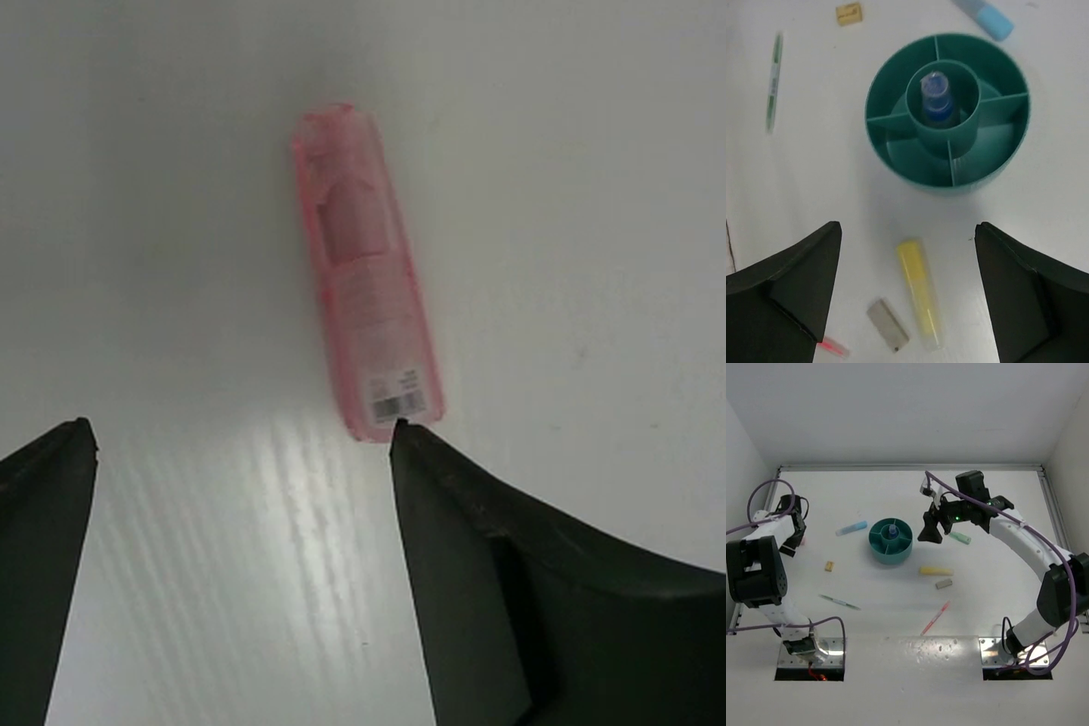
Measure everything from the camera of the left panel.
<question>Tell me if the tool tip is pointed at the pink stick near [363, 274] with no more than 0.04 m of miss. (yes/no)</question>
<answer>yes</answer>
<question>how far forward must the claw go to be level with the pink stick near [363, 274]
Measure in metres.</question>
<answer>0.046</answer>
